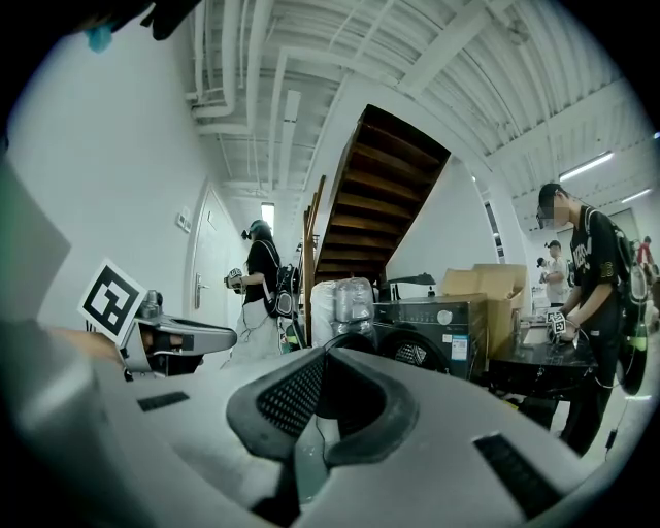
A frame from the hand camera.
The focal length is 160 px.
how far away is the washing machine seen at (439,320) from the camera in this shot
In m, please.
0.577 m
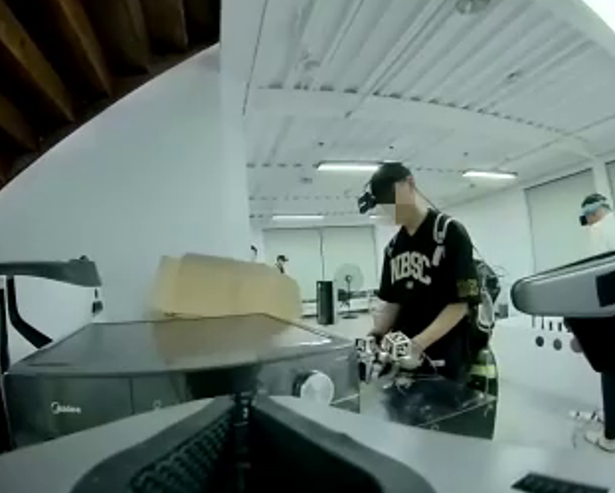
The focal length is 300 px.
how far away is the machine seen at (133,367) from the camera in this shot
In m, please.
0.368 m
